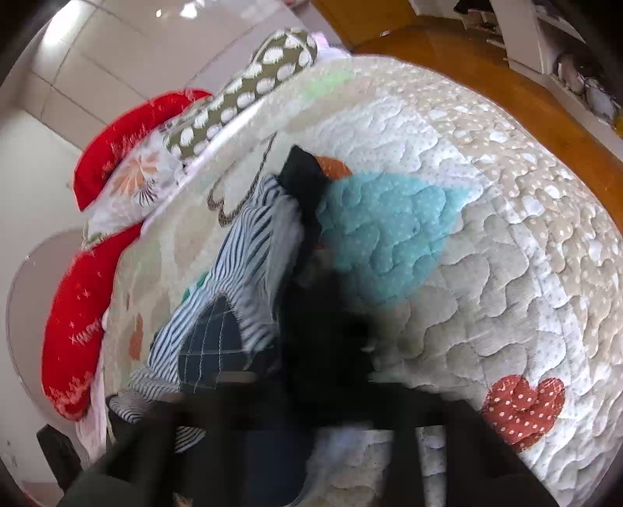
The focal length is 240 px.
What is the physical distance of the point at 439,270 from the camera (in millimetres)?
103

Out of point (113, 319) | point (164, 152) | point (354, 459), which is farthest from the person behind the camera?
point (164, 152)

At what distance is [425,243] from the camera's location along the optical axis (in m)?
0.111

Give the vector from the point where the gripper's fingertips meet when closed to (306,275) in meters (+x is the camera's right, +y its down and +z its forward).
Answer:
(-0.002, -0.032, 0.020)

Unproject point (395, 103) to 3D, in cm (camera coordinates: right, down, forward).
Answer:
(7.3, -13.8, 15.4)

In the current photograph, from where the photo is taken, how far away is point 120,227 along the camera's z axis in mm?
542

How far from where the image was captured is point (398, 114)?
5.80 inches

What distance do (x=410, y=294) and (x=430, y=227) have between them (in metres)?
0.037

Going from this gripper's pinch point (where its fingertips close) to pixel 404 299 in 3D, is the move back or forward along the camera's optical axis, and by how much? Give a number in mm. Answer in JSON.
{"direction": "back", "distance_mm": 19}

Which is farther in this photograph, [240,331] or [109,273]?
[109,273]

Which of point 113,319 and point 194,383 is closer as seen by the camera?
point 194,383

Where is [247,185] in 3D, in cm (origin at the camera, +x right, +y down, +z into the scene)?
(-6.5, -9.0, 24.1)

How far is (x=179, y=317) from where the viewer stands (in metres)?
0.208

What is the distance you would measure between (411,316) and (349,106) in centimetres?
19.7

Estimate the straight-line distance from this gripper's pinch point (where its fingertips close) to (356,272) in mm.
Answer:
43

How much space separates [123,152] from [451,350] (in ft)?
2.934

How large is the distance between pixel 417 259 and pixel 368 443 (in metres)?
0.095

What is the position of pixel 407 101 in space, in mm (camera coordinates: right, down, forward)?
(83, -138, 149)

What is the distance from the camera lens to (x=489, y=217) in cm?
9.4

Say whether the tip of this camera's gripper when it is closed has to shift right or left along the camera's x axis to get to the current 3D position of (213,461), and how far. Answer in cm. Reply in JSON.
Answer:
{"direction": "left", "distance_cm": 2.5}

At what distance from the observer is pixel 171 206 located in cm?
42.9

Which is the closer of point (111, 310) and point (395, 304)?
point (395, 304)

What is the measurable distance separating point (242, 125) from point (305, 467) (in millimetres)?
489

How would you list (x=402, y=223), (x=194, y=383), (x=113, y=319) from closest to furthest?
(x=402, y=223) → (x=194, y=383) → (x=113, y=319)

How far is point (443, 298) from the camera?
9.8 cm

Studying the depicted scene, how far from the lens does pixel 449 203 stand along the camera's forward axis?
0.108m

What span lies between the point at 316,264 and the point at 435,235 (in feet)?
0.238
